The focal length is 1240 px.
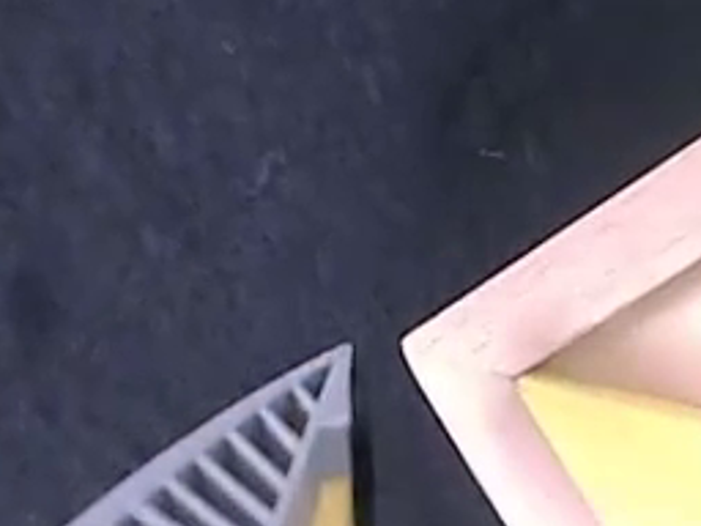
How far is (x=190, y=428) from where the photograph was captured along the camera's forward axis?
160 millimetres

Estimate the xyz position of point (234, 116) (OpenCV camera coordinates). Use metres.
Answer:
(-0.015, -0.018, 0.156)

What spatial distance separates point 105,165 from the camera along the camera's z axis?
0.163 m

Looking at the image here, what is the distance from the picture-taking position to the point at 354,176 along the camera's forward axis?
151 millimetres

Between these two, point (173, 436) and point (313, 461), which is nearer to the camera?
point (313, 461)

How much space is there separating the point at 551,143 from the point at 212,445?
0.180 feet

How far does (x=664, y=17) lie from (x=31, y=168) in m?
0.085

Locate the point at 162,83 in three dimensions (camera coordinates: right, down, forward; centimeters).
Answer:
(-2.4, -2.3, 15.9)

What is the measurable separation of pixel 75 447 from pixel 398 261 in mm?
51

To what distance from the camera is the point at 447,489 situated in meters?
0.146

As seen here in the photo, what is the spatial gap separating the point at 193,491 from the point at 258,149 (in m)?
0.059

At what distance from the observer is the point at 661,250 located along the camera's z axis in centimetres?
13.5

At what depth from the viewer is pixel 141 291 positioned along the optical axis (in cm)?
16.2

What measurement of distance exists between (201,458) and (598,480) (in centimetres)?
5.0

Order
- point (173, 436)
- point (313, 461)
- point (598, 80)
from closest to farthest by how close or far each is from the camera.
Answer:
point (313, 461) < point (598, 80) < point (173, 436)

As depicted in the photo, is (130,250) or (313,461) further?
(130,250)

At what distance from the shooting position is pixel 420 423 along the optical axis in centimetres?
14.8

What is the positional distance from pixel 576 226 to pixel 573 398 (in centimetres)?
1.9

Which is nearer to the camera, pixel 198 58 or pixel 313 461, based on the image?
pixel 313 461

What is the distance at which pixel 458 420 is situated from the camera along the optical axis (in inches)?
5.65

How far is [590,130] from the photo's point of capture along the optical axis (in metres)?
0.140

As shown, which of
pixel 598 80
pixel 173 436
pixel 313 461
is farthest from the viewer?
pixel 173 436

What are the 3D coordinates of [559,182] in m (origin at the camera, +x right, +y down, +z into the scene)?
(0.024, -0.009, 0.142)
